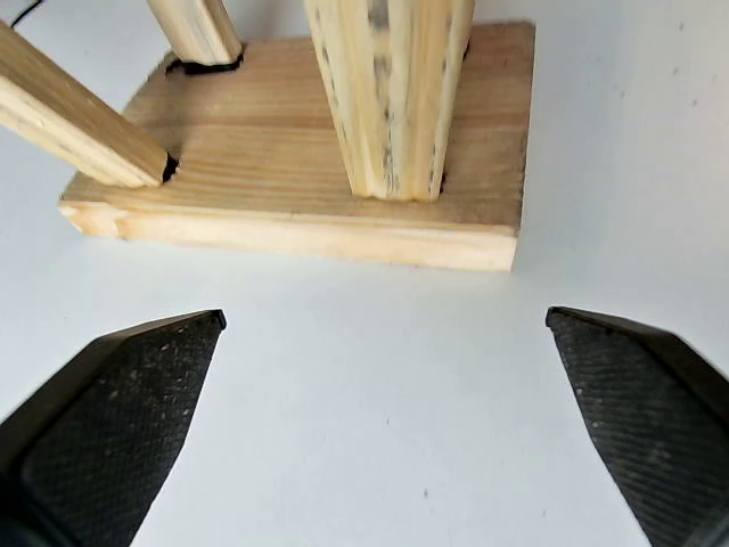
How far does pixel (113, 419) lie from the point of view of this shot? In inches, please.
roughly 2.4in
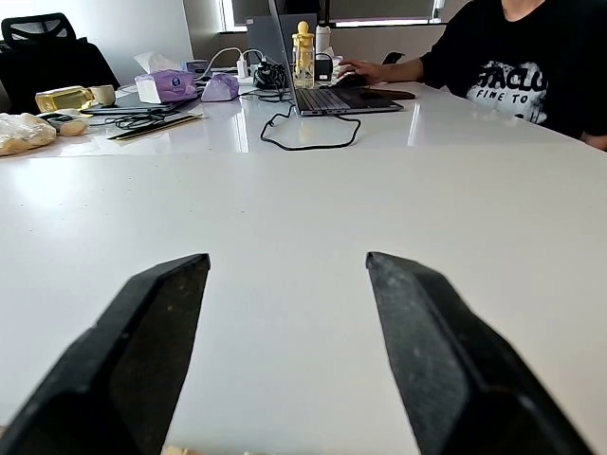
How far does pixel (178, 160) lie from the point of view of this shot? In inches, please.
roughly 17.3in
